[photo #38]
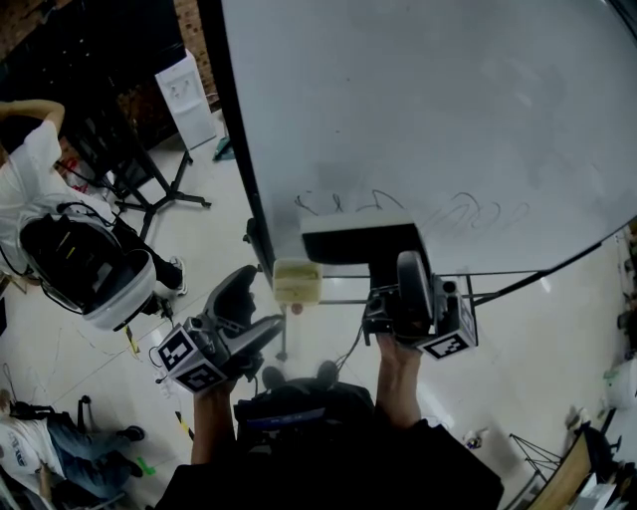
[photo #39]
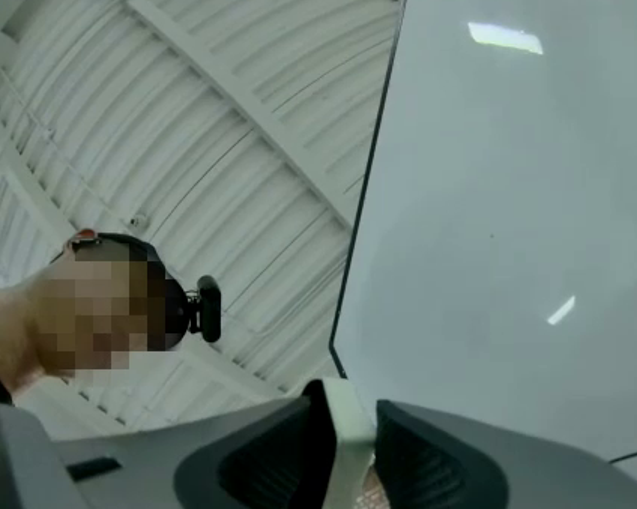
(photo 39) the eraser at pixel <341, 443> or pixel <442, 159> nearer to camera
the eraser at pixel <341, 443>

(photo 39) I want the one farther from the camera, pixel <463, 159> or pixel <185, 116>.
pixel <185, 116>

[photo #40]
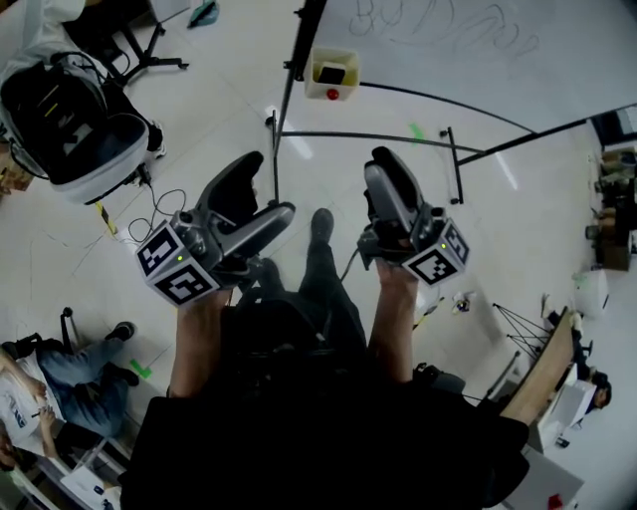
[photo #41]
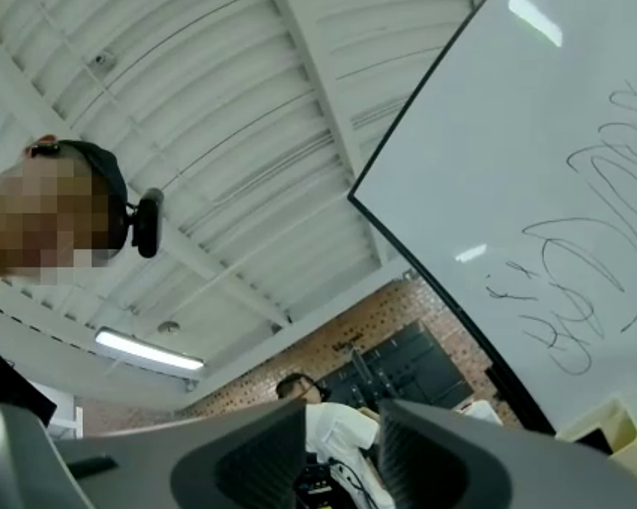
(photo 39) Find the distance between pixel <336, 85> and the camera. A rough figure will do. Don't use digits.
one thousand four hundred sixty millimetres

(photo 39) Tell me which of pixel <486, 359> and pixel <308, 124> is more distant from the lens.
pixel <308, 124>

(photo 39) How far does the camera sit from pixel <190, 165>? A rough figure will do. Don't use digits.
one thousand four hundred thirteen millimetres

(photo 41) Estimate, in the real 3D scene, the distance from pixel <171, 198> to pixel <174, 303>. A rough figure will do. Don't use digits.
one thousand one hundred sixty-two millimetres

